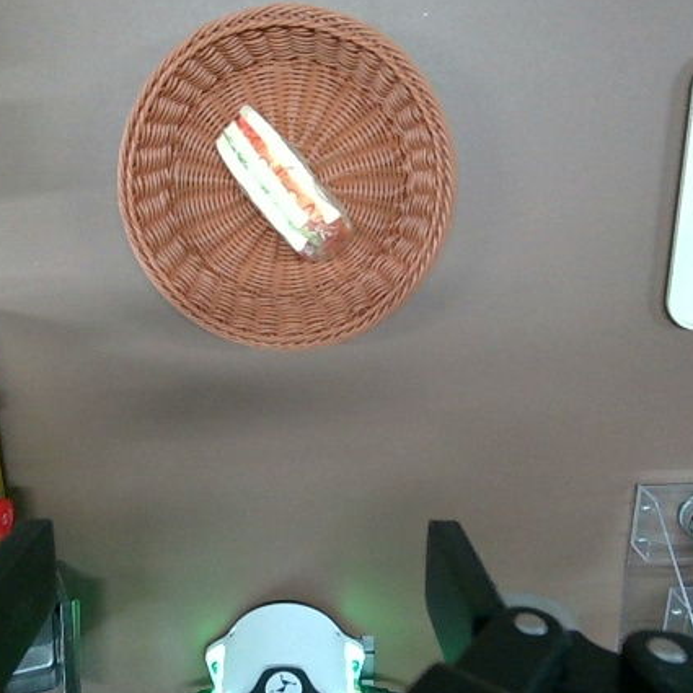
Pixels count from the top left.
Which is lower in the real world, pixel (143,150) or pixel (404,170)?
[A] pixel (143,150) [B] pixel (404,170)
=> B
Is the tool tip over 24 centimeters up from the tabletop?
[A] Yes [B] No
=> A
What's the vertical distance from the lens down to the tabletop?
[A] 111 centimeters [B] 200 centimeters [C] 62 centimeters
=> C
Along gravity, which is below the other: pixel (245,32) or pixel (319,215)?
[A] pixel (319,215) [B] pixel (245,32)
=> B
